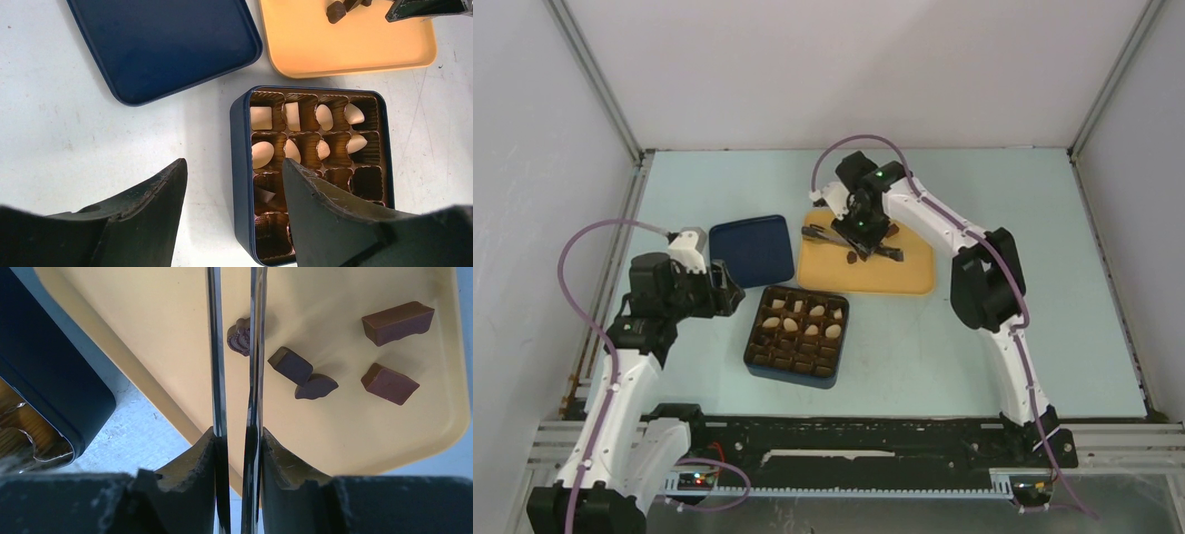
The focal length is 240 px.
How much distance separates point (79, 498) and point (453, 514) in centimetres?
5.0

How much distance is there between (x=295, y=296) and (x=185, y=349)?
8.7cm

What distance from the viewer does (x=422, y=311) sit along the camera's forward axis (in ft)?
0.504

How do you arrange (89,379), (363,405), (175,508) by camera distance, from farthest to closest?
(363,405) → (89,379) → (175,508)

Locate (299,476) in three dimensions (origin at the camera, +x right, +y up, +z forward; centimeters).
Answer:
(1.9, -2.3, 7.4)

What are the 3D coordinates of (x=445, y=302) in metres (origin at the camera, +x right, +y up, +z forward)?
(0.142, 0.067, 0.162)

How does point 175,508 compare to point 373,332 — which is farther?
point 373,332

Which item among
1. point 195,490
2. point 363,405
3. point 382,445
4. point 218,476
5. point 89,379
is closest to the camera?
point 195,490

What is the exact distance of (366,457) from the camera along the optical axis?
245mm

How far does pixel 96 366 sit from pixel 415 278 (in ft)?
0.786

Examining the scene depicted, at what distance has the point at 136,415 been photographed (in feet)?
0.728

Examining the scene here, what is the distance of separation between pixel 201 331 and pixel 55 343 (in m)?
0.104

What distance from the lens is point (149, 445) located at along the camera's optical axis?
0.242 m

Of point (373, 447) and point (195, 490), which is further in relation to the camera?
point (373, 447)

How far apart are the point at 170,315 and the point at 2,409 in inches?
5.34

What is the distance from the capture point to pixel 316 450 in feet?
0.786

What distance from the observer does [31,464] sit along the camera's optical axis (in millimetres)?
187

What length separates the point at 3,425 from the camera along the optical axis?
0.169 m

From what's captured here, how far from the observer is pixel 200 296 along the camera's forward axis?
0.542ft

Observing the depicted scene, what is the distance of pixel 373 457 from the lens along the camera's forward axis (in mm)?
244

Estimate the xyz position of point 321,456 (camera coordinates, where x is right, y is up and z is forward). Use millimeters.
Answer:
(86, -57, 244)

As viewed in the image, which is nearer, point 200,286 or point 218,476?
point 218,476

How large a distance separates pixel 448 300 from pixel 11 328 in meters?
0.279
